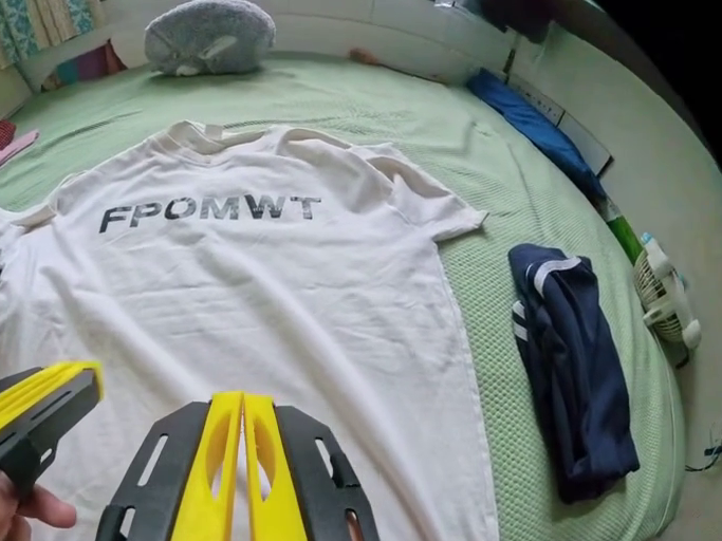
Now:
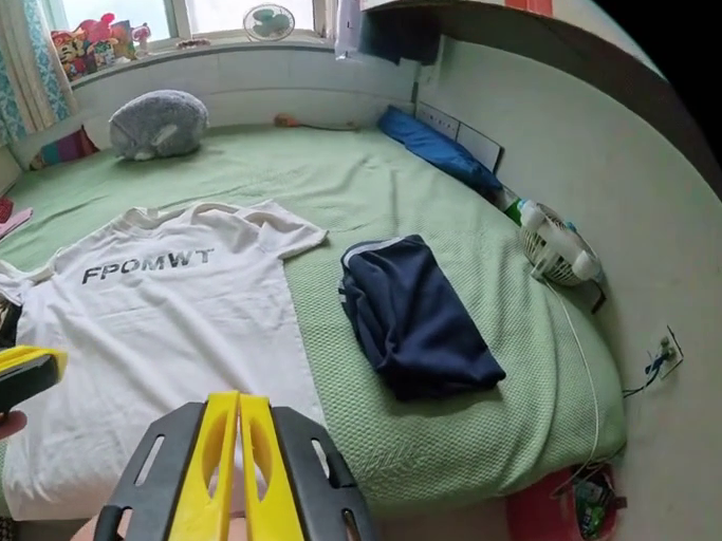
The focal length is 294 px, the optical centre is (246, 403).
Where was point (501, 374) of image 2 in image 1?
[636, 466]
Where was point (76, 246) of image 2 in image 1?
[92, 174]
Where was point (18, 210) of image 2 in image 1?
[21, 134]
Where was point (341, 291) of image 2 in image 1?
[519, 320]
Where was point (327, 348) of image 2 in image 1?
[505, 415]
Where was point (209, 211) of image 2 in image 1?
[307, 141]
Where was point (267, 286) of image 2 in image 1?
[423, 287]
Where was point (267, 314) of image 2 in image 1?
[429, 339]
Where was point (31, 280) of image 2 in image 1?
[20, 225]
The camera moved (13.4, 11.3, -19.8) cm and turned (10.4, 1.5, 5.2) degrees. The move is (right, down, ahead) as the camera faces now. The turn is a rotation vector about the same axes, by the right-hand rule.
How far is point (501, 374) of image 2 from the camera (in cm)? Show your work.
Same point in image 1: (636, 466)
Lens distortion: too large to triangulate
Depth ≈ 36.0 cm
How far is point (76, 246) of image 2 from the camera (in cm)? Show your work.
Same point in image 1: (92, 174)
Lens distortion: too large to triangulate
Depth ≈ 59.7 cm
